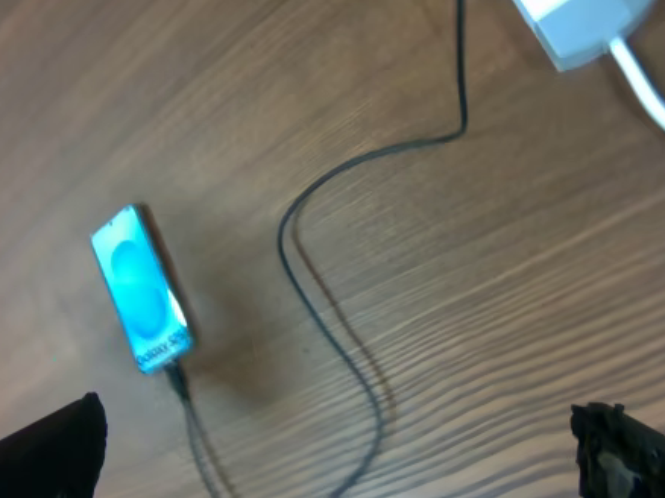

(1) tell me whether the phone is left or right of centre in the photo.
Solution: Left.
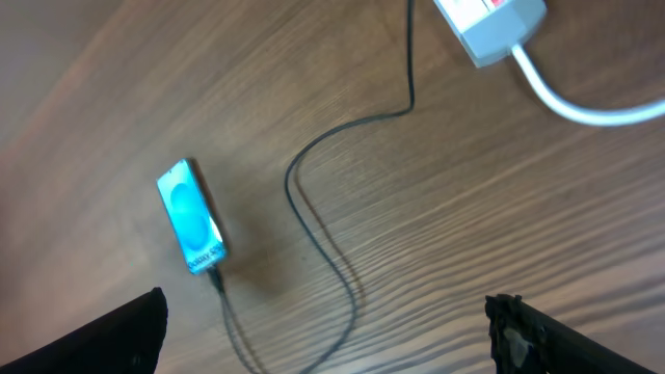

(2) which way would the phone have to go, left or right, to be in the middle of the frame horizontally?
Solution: Right.
